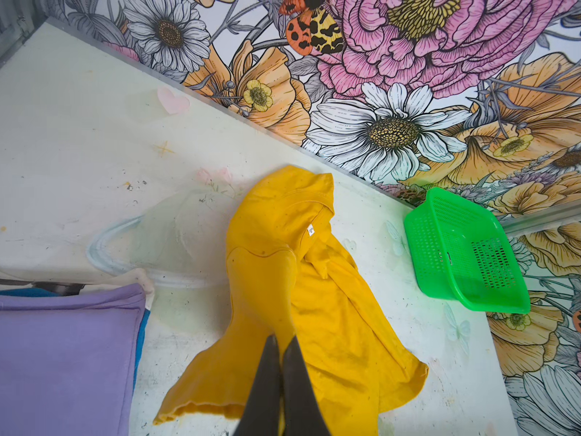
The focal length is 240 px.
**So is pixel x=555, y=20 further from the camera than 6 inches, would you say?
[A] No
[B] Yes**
B

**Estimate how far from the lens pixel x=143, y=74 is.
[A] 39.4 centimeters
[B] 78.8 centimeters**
A

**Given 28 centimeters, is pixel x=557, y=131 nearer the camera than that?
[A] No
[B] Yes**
A

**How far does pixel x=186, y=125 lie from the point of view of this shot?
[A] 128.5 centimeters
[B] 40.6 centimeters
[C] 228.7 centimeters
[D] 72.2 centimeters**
B

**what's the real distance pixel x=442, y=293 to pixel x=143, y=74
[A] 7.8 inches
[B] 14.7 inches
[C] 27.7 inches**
C

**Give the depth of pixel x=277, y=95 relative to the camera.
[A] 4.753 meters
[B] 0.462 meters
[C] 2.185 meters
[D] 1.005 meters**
B

